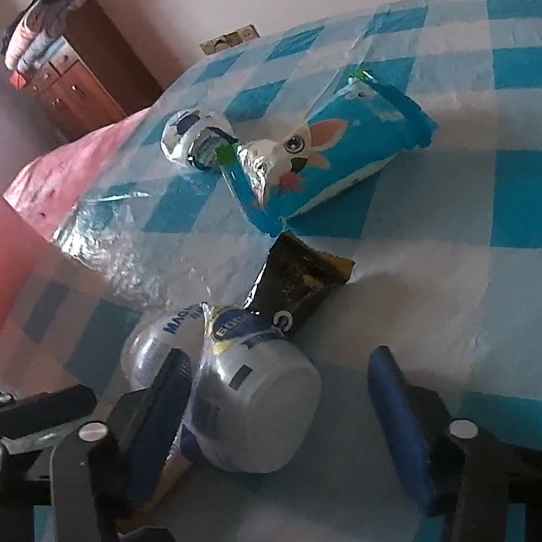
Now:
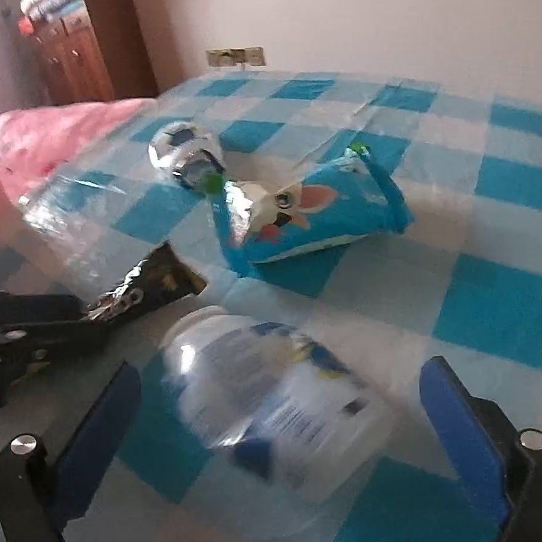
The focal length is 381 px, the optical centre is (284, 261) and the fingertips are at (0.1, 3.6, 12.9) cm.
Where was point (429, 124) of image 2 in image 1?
[429, 36]
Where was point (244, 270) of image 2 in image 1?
[277, 228]
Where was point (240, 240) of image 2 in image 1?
[262, 199]
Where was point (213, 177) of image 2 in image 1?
[224, 148]
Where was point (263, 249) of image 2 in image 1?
[289, 202]
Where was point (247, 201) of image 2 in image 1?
[259, 157]
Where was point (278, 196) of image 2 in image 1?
[287, 142]
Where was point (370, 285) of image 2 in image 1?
[412, 208]
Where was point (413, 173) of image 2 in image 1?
[428, 87]
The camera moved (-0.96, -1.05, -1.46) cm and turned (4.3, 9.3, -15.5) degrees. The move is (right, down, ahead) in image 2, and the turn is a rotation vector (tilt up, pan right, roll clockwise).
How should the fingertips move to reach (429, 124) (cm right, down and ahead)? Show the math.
In image 1: (429, 36)
Lens distortion: too large to triangulate
Estimated depth ≈ 28.8 cm
Right of the camera ≈ 12.2 cm
Down from the camera ≈ -11.5 cm
From the fingertips = (right, down, depth) − fingertips = (12.2, -11.5, 28.8) − (0.1, 3.6, 12.9) = (12.1, -15.1, 15.9) cm
Between the fingers? no
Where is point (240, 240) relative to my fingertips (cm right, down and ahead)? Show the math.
In image 1: (262, 199)
Lens distortion: small
With the camera's turn undone = (262, 199) rotated by (-4.3, -9.3, 15.5) degrees = (214, 215)
Parallax in x = 214 − 240 = -26 px
Pixels from centre = 214 − 284 = -70 px
Depth = (focal length × move right − pixels from centre × move ahead) / parallax = (381 × (-0.96) − (-70) × (-1.46)) / (-26) = (-365.76 − 102.2) / (-26) = -467.96 / (-26) = 18.0 cm
Right of the camera = (x − centre x) × depth / focal length = (240 − 284) × 18.0 / 381 = -2.1 cm
Down from the camera = (y − centre y) × depth / focal length = (240 − 261) × 18.0 / 381 = -1.0 cm
From the fingertips = (right, down, depth) − fingertips = (-2.1, -1.0, 18.0) − (0.1, 3.6, 12.9) = (-2.2, -4.6, 5.1) cm
Between the fingers? no
